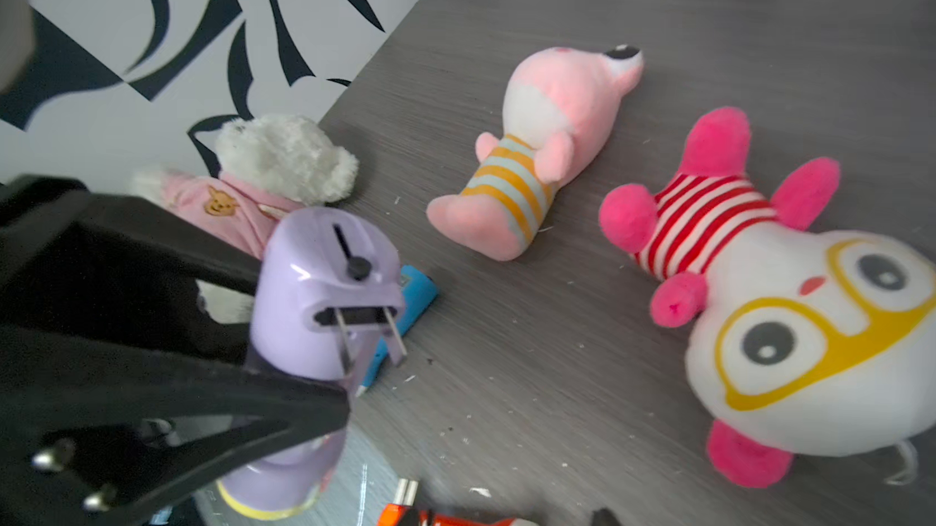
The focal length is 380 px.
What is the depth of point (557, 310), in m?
0.313
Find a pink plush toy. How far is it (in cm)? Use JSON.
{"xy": [566, 89], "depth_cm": 27.9}
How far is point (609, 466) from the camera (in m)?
0.253
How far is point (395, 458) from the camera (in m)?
0.311
